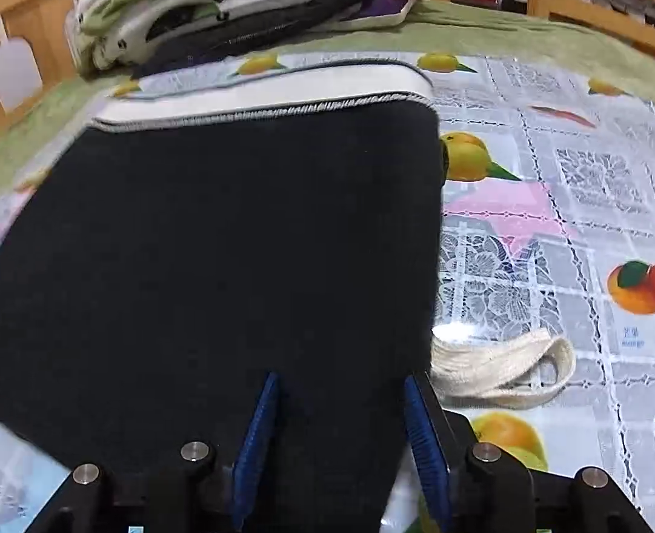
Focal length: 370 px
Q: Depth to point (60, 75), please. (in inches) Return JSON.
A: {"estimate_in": 27.7}
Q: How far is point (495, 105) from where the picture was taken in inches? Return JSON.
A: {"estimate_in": 13.2}
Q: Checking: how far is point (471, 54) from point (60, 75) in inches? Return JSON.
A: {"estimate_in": 37.9}
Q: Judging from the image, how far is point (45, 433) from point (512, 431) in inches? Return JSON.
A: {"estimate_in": 8.7}
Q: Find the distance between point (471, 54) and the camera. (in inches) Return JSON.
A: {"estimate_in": 19.3}
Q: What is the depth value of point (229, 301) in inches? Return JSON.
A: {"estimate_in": 5.9}
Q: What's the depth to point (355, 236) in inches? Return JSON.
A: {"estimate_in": 5.9}
